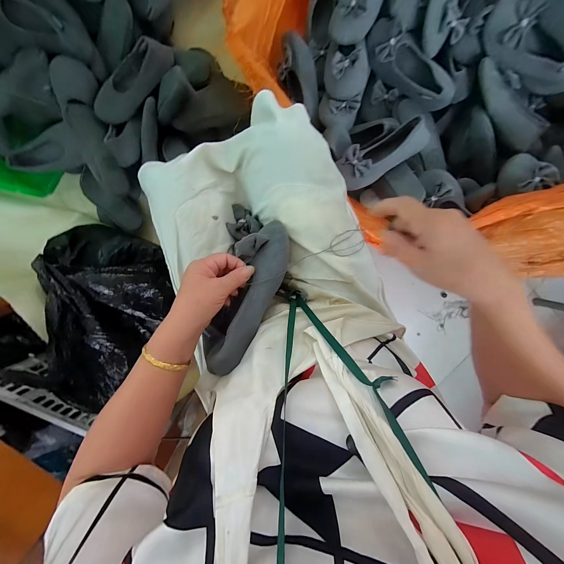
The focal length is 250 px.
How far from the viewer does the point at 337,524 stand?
0.157 meters

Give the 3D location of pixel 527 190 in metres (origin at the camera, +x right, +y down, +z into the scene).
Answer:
(0.534, -0.199, 0.533)

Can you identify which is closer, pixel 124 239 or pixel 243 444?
pixel 243 444

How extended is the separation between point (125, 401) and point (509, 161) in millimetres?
843

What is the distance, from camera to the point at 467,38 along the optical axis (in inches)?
21.67

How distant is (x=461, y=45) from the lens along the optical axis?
56.2 cm

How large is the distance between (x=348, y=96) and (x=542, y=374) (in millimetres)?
652

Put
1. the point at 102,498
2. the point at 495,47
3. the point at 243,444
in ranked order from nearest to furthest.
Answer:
the point at 243,444, the point at 102,498, the point at 495,47

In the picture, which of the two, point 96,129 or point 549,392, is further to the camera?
point 96,129

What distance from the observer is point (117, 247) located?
694 millimetres

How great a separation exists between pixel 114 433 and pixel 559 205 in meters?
0.856

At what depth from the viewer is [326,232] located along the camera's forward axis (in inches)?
14.65

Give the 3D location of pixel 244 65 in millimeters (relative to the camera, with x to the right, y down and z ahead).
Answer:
(-75, -437, 494)

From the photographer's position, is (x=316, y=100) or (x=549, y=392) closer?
(x=549, y=392)

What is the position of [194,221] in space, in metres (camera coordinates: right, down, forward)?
(-0.138, -0.096, 0.388)

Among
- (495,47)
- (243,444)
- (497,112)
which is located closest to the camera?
(243,444)

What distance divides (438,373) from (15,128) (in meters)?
1.548

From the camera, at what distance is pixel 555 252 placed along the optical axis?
589mm

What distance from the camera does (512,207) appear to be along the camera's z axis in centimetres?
51.7

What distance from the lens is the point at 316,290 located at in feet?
1.299

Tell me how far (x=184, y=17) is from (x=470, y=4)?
79.9 cm

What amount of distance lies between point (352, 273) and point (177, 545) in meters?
0.345

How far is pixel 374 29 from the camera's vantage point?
570 mm
